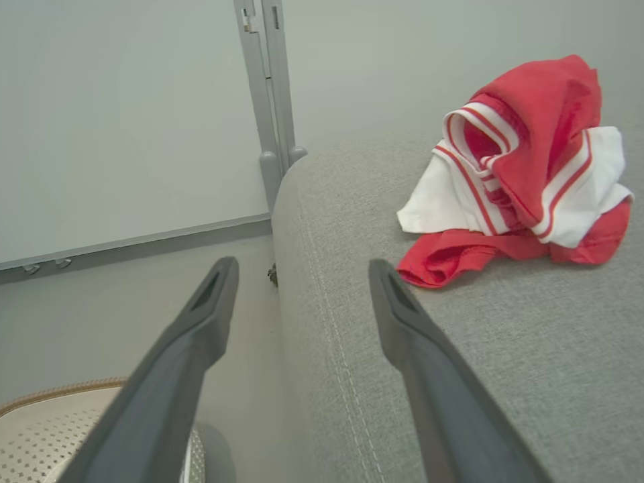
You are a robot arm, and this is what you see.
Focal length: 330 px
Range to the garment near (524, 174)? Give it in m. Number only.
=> 0.210
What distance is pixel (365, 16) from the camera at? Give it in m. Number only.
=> 0.604
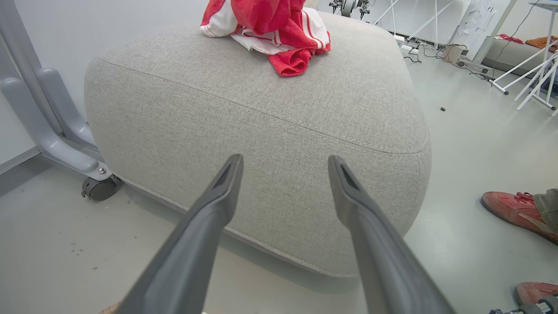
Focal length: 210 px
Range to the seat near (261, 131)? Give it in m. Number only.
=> 0.243
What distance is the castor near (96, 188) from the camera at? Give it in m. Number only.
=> 0.444
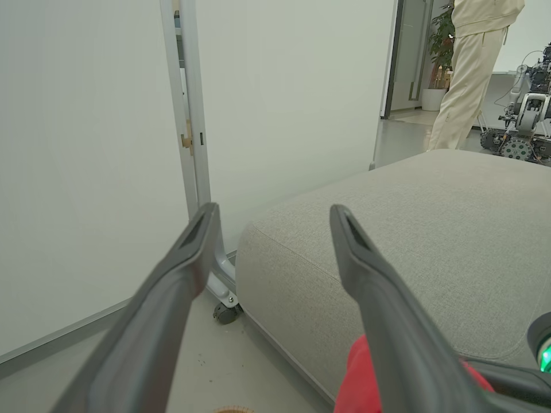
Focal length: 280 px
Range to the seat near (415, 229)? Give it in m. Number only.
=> 0.542
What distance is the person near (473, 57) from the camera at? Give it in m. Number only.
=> 1.512
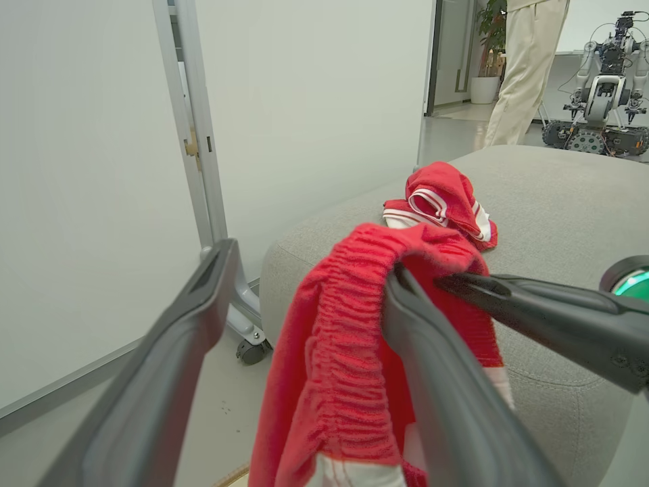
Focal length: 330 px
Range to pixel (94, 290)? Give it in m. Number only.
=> 0.624
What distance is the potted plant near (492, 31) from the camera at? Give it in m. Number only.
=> 3.900
